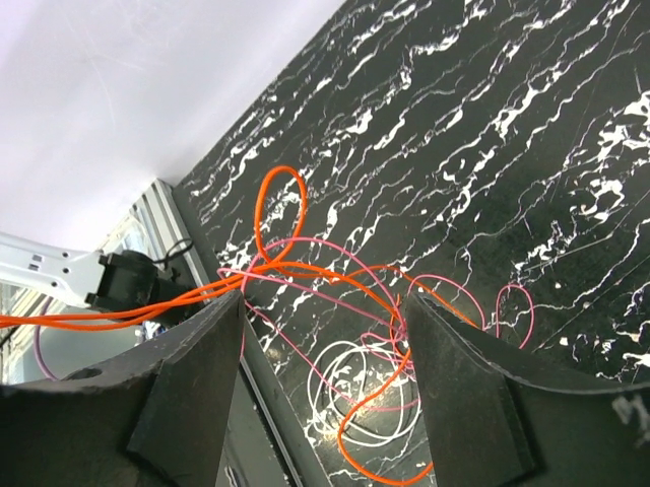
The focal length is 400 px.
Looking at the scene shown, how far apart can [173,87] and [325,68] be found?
272 millimetres

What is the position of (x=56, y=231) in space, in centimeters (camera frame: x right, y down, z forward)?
(-52.3, -3.1, 75.5)

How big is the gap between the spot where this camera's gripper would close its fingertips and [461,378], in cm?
6.9

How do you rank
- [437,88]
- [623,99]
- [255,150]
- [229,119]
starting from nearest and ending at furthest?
[623,99] → [437,88] → [255,150] → [229,119]

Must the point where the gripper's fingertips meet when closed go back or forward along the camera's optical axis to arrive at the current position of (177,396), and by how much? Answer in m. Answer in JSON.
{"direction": "back", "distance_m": 0.066}

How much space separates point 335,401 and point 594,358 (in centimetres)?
24.3

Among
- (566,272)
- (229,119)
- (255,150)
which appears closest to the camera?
(566,272)

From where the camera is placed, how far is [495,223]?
15.70 inches

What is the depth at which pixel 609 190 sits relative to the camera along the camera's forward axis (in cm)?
35.5

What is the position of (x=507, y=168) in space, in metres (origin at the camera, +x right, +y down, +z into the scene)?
(0.186, -0.082, 0.413)

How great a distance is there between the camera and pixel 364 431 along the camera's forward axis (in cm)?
39.4

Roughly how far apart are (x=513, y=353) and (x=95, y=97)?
74.3 cm

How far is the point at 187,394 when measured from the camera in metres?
0.090

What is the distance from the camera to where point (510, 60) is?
457 mm

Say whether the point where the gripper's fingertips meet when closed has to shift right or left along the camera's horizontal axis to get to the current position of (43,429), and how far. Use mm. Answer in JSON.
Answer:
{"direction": "left", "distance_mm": 34}

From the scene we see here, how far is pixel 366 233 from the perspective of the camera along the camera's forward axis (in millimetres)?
476

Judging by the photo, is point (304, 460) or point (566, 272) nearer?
point (566, 272)

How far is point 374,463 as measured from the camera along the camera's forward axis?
378 millimetres

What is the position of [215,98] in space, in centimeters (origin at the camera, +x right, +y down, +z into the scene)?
(-20.9, -27.5, 73.1)

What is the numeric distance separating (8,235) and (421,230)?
44.4 centimetres

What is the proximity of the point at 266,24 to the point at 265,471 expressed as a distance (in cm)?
69.0

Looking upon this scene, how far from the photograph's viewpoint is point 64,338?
0.750m

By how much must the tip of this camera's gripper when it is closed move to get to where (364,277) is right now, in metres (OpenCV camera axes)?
(0.042, 0.015, 0.307)

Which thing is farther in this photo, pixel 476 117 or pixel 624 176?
pixel 476 117

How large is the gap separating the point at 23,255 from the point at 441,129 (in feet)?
1.591

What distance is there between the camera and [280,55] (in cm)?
70.1

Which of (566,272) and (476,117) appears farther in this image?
(476,117)
